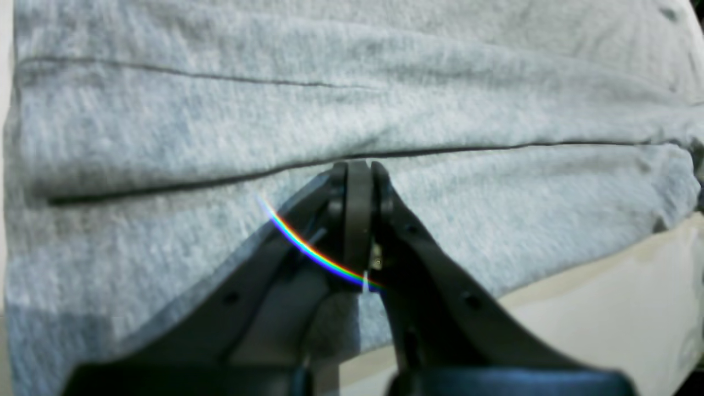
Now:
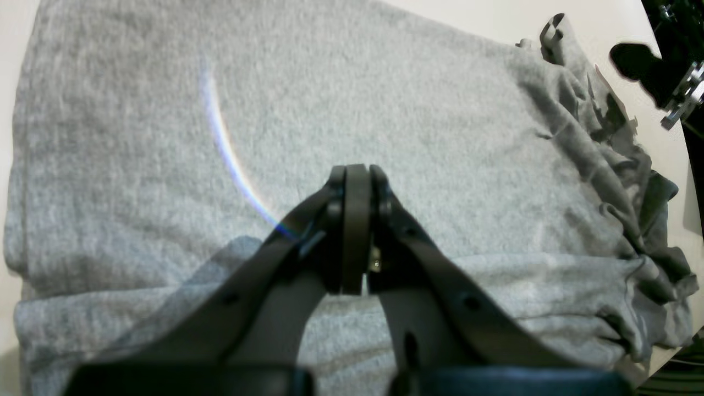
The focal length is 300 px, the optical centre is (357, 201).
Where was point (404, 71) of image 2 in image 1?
out of view
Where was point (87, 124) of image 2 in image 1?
out of view
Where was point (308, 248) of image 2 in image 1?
on the gripper
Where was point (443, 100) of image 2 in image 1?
out of view
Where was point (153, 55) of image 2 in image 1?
out of view
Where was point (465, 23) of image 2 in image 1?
out of view
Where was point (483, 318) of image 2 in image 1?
on the gripper
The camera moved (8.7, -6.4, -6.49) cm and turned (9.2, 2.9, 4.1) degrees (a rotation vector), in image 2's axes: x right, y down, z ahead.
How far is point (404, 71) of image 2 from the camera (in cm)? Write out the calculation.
Same point in image 1: out of view, so can't triangulate
Depth by eye ≈ 27.4 cm
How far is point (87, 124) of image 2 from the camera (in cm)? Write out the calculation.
Same point in image 1: out of view, so can't triangulate
Depth by eye ≈ 16.1 cm
